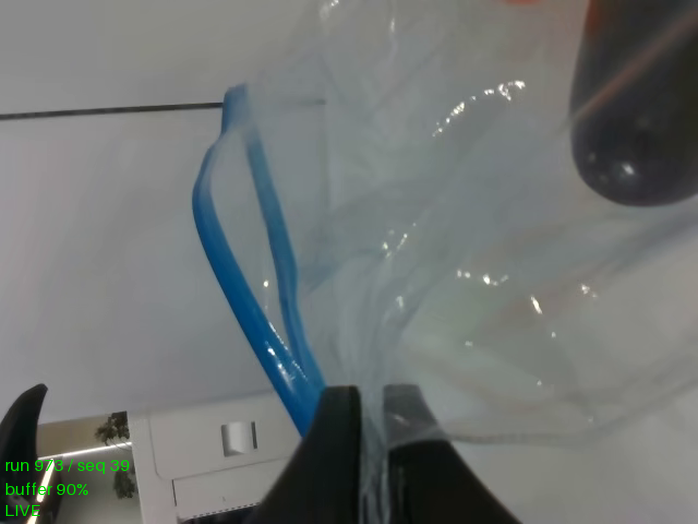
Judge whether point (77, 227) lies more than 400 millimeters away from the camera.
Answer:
Yes.
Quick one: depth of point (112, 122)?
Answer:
621 millimeters.
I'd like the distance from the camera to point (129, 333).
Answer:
694 millimeters.
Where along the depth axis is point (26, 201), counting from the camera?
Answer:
628 millimeters.
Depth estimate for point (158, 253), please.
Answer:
676 millimeters.
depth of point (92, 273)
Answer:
668 millimeters.
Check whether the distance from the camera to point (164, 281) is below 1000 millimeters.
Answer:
Yes.
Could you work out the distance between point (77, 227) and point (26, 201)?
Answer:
50 millimeters.
